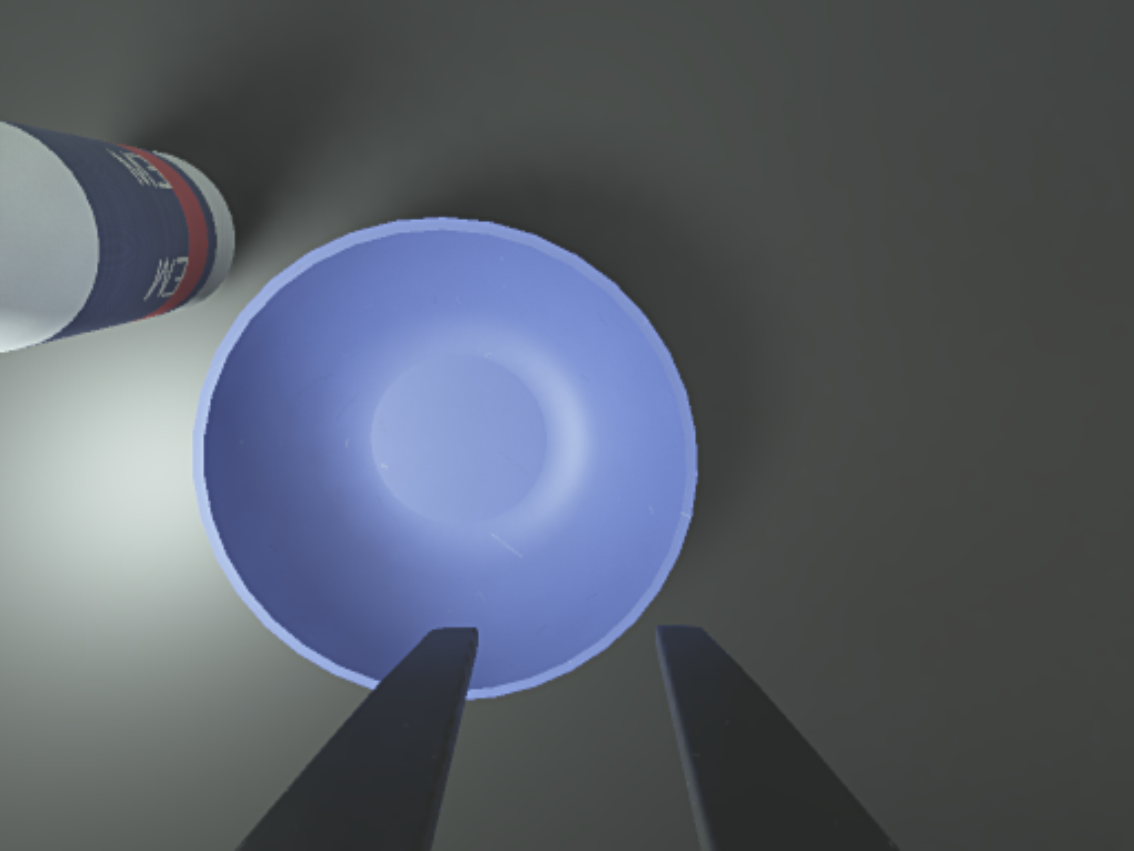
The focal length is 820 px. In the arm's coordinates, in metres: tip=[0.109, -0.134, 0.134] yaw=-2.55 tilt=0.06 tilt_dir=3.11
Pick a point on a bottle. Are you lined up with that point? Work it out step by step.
Bottle: at (100, 236)
Going straight down, the gripper lands at: (546, 431)
Error right in the image: about -0.092 m
Error up in the image: about 0.062 m
Image right, in the arm's axes = (cos(yaw), sin(yaw)) = (cos(-2.55), sin(-2.55)) = (-0.830, -0.558)
Image up, in the arm's axes = (-sin(yaw), cos(yaw)) = (0.558, -0.830)
Move = error right * image right + error up * image up = -0.092 * (-0.830, -0.558) + 0.062 * (0.558, -0.830) = (0.111, 0.000) m
New position = tip + move = (0.109, -0.134) + (0.111, 0.000) = (0.220, -0.134) m
Distance to move = sqrt(0.111^2 + 0.000^2) = 0.111 m
Lined up (within 0.02 m)? 0.111 >= 0.02, so no
